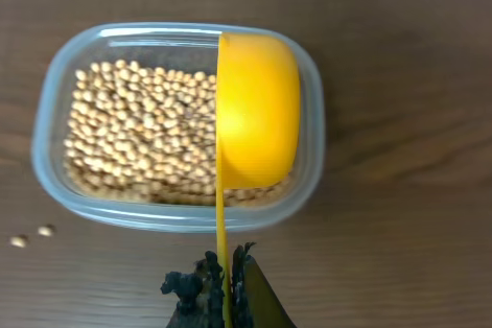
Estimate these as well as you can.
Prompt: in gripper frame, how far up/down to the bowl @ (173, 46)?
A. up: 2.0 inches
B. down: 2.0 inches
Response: A

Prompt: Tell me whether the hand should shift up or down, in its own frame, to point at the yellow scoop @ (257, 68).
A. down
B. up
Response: B

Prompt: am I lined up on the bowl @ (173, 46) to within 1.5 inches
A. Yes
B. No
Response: B

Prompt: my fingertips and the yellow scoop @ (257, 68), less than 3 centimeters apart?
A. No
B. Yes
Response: A

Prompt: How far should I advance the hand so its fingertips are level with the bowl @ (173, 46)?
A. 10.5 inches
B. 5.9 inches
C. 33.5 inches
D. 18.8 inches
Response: B

